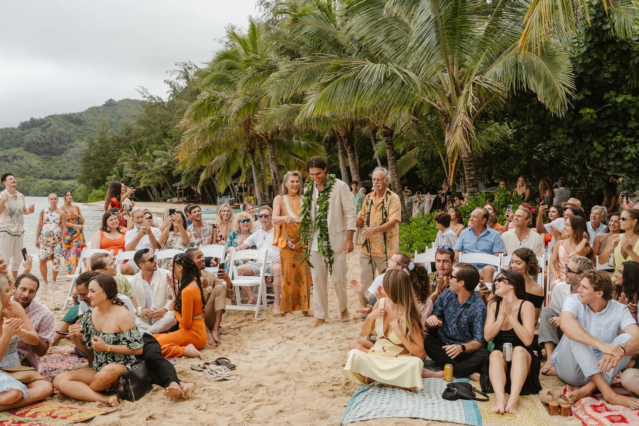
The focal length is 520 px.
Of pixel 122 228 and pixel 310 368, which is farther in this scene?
pixel 122 228

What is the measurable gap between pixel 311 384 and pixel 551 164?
37.6 ft

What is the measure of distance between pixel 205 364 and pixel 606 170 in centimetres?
936

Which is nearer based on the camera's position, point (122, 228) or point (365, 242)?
point (365, 242)

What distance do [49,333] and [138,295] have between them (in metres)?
1.11

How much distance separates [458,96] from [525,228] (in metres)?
4.78

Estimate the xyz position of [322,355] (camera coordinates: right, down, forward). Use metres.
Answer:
(0.03, 1.50, 5.51)

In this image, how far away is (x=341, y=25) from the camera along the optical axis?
1565 centimetres

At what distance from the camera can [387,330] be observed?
4.62m

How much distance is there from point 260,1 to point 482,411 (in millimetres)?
33017

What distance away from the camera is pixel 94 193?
61.7 meters

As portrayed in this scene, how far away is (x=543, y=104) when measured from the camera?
11409 mm

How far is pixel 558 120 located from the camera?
11235 mm

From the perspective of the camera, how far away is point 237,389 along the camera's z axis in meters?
4.65

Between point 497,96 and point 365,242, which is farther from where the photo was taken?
point 497,96

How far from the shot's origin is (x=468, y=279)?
4.61m

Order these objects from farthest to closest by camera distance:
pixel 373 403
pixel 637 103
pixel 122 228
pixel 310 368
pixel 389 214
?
pixel 637 103, pixel 122 228, pixel 389 214, pixel 310 368, pixel 373 403

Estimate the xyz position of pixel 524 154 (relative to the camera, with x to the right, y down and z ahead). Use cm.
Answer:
(544, -156, 1391)

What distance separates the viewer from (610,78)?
10.1m

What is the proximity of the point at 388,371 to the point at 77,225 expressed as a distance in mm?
7106

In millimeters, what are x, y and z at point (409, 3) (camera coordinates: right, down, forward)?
(1704, -3967, 9946)

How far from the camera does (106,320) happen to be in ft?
14.6

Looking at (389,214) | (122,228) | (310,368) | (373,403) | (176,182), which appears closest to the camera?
(373,403)
